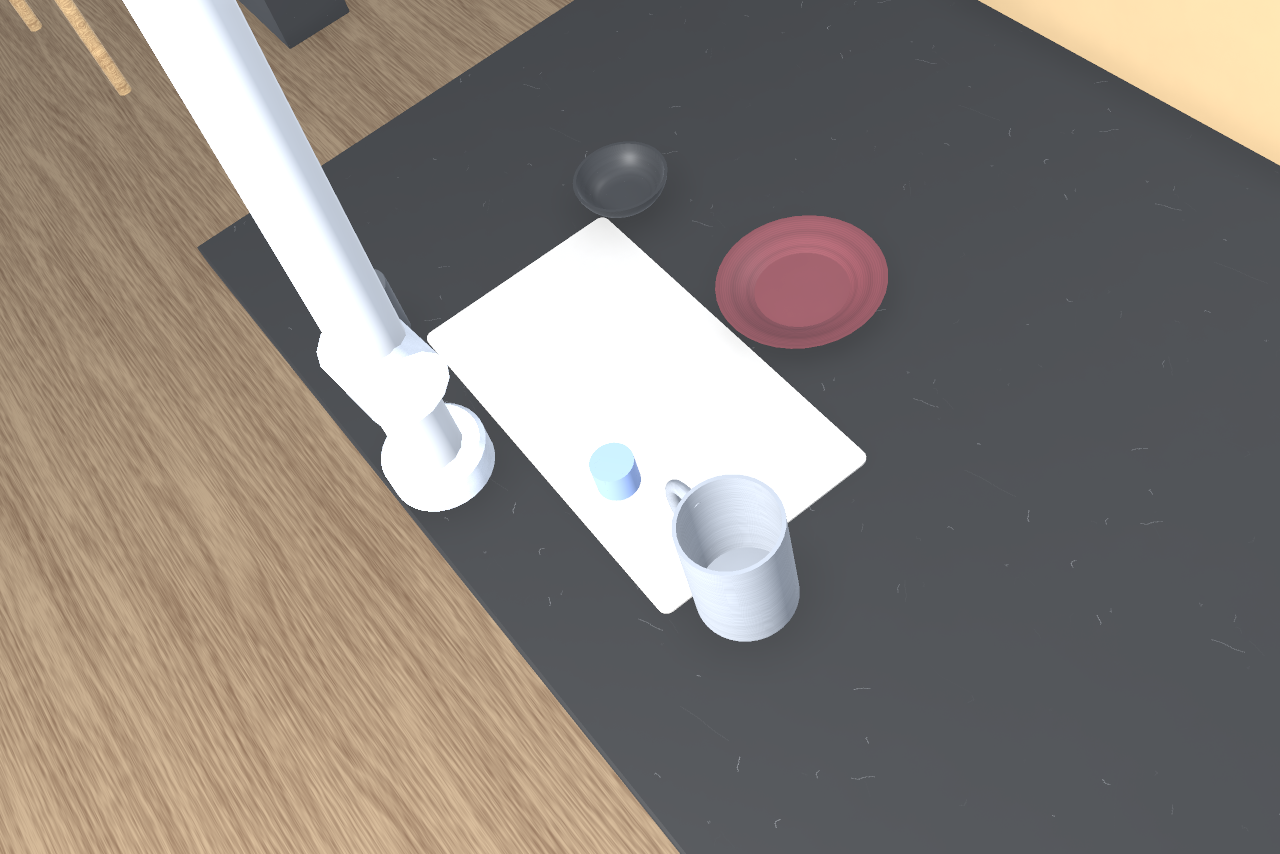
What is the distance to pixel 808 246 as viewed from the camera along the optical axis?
109.5 cm

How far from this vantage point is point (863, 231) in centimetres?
108.0

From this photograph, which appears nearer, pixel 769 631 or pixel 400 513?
pixel 769 631

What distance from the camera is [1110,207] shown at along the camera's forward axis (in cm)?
106.7

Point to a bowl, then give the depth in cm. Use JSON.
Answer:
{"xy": [620, 179], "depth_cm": 118.9}

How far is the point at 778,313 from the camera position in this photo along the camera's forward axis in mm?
1064

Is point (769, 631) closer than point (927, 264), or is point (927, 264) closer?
point (769, 631)

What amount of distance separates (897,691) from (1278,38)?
594 mm

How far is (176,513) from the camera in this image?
6.257 ft

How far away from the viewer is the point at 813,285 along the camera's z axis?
107.4 centimetres

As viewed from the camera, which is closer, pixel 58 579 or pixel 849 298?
pixel 849 298

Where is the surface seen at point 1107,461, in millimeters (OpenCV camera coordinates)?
(349, 26, 936)

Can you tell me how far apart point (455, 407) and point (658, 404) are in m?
0.17

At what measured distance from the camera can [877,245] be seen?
1068 millimetres

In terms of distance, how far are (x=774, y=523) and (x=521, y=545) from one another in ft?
0.71

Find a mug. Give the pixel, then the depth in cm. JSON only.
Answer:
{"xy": [735, 541], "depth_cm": 93.8}

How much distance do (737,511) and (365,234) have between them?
20.76 inches

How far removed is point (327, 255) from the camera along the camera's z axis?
801 millimetres

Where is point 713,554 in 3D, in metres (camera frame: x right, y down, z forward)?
(0.055, 0.096, 0.939)
